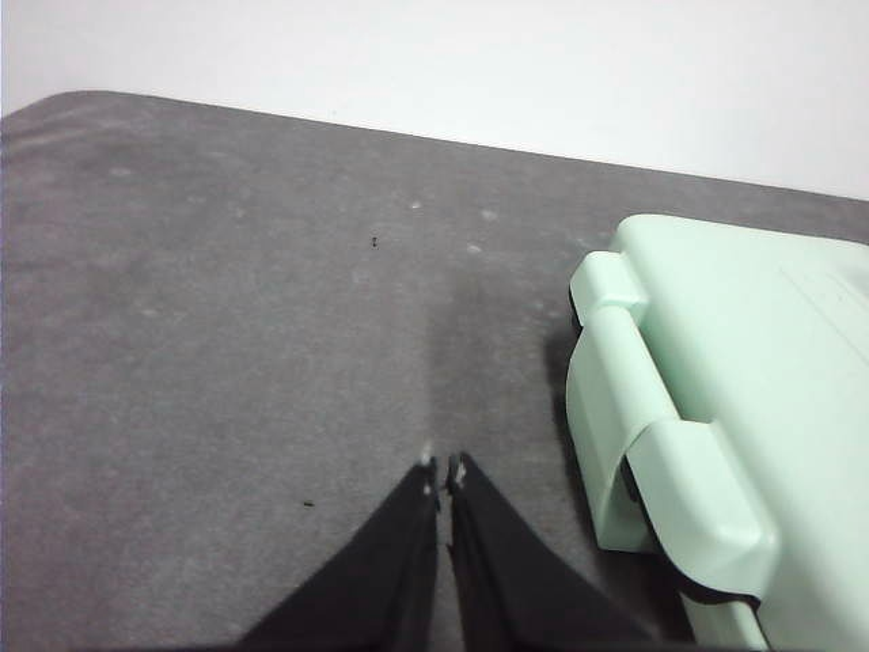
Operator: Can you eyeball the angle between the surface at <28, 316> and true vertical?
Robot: Approx. 90°
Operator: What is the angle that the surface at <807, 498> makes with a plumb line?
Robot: Approx. 74°
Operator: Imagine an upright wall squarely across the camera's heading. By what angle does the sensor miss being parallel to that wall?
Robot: Approx. 33°
